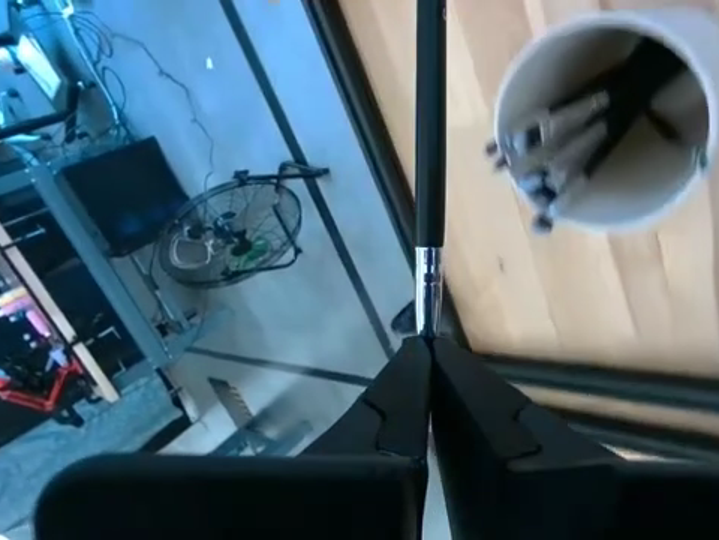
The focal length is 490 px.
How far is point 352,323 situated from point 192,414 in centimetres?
301.5

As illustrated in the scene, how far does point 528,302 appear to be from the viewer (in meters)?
0.410

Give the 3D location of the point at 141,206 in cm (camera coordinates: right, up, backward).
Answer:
(-113.0, 33.1, -256.7)

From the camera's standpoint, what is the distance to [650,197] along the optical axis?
195mm

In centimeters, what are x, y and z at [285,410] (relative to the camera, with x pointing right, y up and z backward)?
(-50.1, -95.5, -331.7)

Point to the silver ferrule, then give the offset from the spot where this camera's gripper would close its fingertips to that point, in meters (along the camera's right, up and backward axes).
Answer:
[424,306], offset (-0.001, 0.012, 0.004)

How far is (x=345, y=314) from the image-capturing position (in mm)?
2219

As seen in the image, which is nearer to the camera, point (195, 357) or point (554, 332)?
point (554, 332)

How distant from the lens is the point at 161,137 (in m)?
2.531

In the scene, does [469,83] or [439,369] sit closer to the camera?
[439,369]

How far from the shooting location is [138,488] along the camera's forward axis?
0.036 metres

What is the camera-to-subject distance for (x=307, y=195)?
1.958 meters

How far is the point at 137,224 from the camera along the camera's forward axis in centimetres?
255.2

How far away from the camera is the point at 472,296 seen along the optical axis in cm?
45.1

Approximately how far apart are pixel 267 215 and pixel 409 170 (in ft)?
5.193

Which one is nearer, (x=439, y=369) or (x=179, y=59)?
(x=439, y=369)

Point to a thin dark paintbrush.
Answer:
(427, 135)

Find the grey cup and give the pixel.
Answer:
(613, 134)

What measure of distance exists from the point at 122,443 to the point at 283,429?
1577 mm

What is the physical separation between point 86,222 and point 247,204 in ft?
3.794
